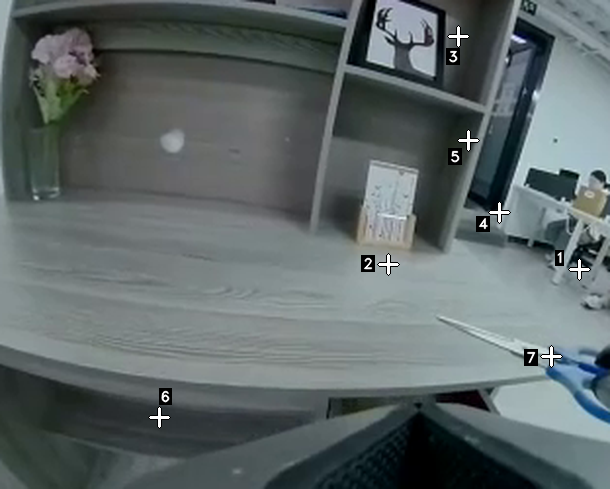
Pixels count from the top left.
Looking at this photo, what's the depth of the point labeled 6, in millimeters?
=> 546 mm
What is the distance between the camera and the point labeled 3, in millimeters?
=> 465 mm
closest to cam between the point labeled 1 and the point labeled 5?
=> The point labeled 5
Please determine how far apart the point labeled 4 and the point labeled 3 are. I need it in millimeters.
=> 3232 mm
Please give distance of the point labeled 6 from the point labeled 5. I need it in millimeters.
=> 792 mm
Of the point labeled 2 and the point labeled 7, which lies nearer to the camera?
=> The point labeled 7
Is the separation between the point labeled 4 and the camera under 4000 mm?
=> Yes
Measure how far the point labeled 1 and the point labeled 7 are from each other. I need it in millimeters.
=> 3580 mm
